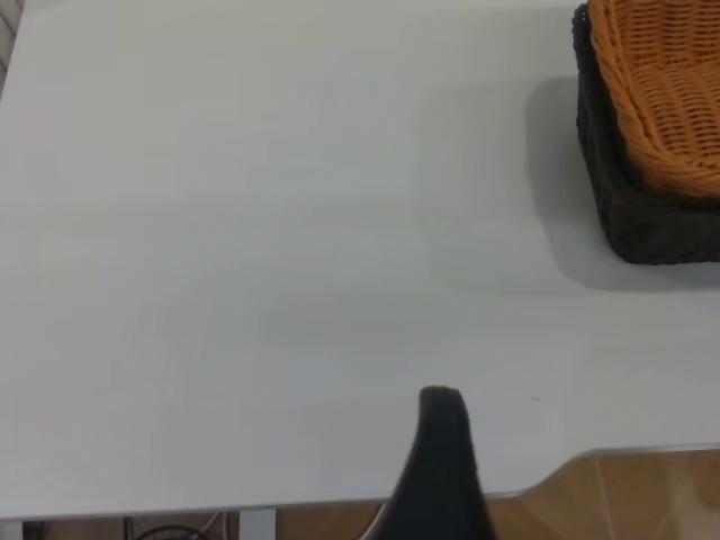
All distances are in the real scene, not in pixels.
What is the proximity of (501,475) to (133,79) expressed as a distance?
44.3cm

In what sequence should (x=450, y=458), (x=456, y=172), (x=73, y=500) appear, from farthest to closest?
(x=456, y=172)
(x=73, y=500)
(x=450, y=458)

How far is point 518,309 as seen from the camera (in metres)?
0.50

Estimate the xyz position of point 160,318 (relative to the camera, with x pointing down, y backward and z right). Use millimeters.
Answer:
(30, -501, -150)

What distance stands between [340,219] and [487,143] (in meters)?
0.14

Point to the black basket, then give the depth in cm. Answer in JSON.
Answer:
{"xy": [630, 218], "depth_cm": 46.1}

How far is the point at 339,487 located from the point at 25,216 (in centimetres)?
32.1

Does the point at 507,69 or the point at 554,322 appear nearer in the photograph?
the point at 554,322

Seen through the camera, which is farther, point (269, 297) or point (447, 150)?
point (447, 150)

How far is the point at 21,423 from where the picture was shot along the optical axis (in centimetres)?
46.8

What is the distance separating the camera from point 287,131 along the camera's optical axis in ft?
1.89

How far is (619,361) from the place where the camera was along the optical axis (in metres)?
0.49

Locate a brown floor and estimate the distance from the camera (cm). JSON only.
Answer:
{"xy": [640, 494], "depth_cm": 121.6}

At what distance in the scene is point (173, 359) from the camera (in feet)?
1.60

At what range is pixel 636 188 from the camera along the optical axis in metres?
0.44

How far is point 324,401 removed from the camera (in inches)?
18.68

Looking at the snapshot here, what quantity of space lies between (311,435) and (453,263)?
166mm

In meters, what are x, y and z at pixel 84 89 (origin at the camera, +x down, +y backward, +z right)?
(-0.162, -0.595, -0.242)

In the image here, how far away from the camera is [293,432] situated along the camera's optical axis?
1.525 ft
